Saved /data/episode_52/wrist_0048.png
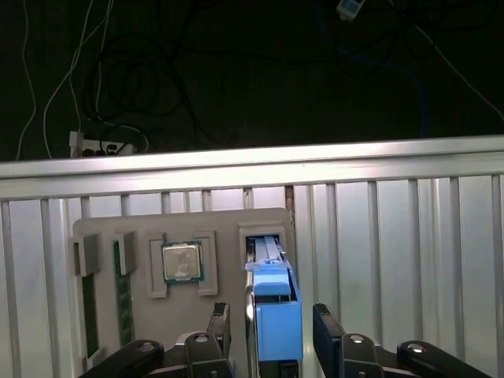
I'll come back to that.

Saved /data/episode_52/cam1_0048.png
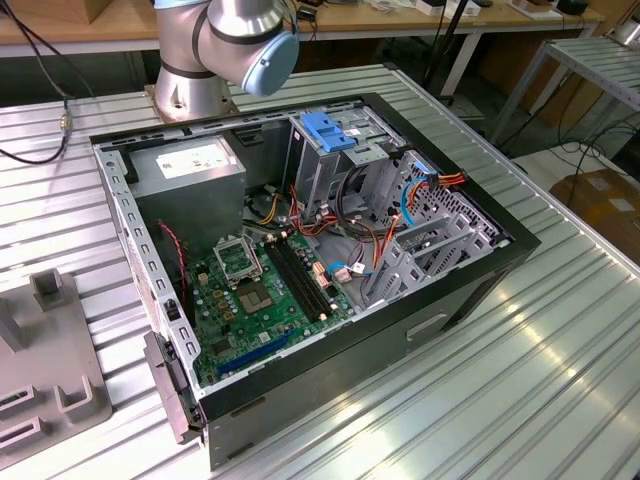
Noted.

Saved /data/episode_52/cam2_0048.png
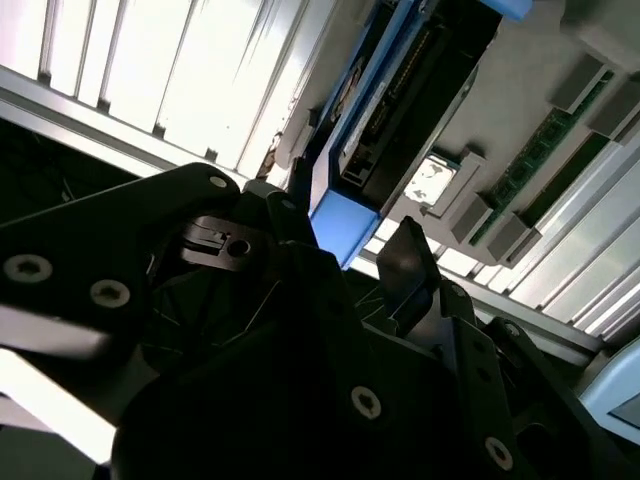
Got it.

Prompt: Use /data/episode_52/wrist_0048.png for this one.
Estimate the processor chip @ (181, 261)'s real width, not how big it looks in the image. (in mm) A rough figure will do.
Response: 35

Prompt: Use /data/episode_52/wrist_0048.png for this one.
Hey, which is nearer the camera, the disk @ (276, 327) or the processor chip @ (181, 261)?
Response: disk

